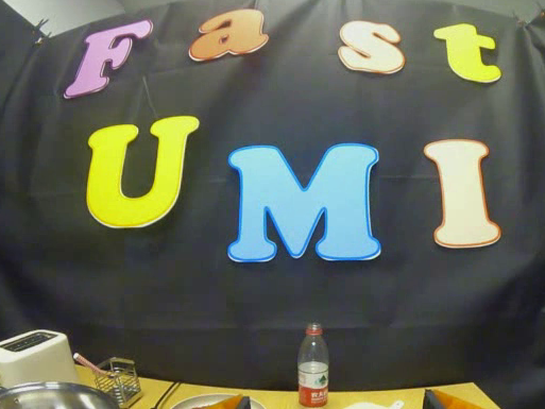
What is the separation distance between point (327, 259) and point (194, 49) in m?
0.800

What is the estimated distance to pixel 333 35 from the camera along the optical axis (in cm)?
87.6

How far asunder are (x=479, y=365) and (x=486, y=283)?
0.742 feet

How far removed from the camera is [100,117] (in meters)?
0.917

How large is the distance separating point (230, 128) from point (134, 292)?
1.706 feet

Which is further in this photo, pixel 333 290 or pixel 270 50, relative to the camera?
pixel 270 50

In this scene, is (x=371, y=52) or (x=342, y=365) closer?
(x=342, y=365)

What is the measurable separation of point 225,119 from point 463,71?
2.177 feet

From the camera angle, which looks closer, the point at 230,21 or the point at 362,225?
the point at 362,225

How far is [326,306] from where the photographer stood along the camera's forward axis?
2.311 ft

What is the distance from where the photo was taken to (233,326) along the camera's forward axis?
2.396ft

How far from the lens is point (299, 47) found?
87.9 cm

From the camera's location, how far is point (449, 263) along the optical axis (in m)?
0.668

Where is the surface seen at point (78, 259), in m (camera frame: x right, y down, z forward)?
(-0.550, 0.145, 0.833)

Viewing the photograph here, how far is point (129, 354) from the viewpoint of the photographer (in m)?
0.754

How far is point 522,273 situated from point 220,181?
758 millimetres

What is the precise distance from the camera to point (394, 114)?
785 mm

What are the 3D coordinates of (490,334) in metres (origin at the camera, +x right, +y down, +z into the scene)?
(0.488, 0.320, 0.601)

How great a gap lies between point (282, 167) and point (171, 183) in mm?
278

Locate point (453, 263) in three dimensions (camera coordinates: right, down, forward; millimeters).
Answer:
(398, 140, 666)

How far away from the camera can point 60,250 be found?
83.8cm
